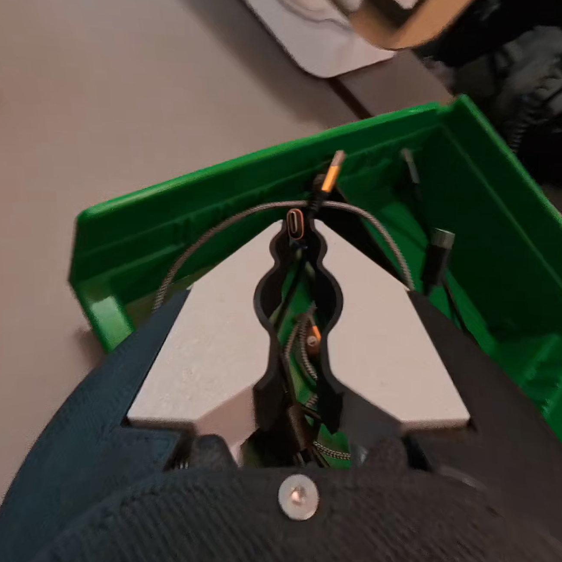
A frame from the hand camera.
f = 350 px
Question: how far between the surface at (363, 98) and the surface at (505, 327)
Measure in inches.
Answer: 10.9 in

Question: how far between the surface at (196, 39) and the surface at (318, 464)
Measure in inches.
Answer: 14.2 in

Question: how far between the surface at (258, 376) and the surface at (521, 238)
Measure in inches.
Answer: 11.0 in

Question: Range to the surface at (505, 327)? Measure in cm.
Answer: 30.7 cm

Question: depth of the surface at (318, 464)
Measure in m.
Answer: 0.199 m

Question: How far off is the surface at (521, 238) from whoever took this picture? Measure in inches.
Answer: 10.5 in

